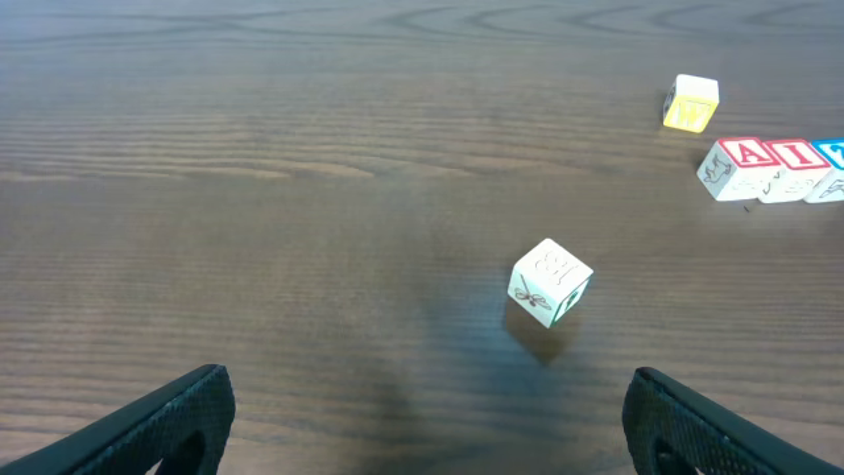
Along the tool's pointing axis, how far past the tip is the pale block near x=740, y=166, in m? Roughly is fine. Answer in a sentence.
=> Measured along the approach axis, the fingertips are short of the pale block near x=740, y=166 by 0.19 m.
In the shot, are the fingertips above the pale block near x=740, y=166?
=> No.
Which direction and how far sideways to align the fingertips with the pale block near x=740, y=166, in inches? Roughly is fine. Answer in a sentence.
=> The side-to-side move that centers the gripper on the pale block near x=740, y=166 is 8 in to the right.
